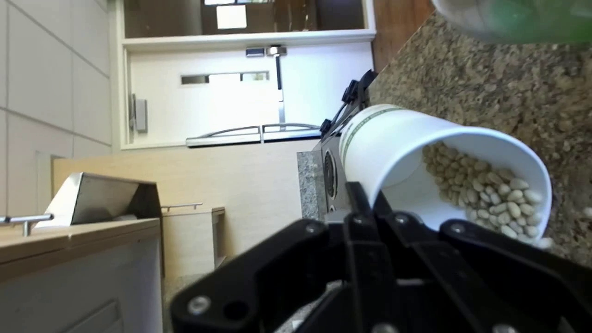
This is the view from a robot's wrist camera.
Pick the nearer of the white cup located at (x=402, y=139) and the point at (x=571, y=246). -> white cup located at (x=402, y=139)
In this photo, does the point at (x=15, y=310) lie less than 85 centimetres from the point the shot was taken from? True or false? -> True.
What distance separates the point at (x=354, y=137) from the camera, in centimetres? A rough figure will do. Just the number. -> 20
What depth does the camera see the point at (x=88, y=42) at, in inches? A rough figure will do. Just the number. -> 92
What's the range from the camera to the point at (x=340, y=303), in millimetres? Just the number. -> 88
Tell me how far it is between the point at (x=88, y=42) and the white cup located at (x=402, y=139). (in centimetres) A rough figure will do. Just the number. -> 278
